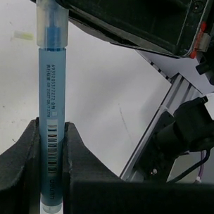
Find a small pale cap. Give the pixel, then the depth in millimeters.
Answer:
(23,36), 563 millimeters

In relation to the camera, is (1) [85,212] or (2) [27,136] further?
(2) [27,136]

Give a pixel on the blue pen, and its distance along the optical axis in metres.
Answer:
(52,101), 0.109 metres

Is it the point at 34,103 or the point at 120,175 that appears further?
the point at 120,175

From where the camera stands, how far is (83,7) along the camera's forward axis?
0.101 metres

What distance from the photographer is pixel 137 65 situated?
0.746 m

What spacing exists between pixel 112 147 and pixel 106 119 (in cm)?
6.2

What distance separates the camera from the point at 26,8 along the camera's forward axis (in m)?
0.612

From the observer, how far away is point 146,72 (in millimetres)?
754

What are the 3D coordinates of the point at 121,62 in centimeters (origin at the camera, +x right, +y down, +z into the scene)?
(3.5, -11.5, 71.4)

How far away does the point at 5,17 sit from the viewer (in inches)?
22.08

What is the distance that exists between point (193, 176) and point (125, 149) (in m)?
0.178

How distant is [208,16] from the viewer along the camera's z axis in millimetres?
155

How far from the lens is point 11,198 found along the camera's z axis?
56 millimetres

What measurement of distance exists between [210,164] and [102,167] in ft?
2.201

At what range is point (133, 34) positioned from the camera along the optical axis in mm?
128

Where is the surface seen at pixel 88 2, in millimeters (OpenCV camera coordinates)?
(-7, -39, 102)

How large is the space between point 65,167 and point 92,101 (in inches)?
19.19

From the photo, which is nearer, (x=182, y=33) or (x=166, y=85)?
(x=182, y=33)
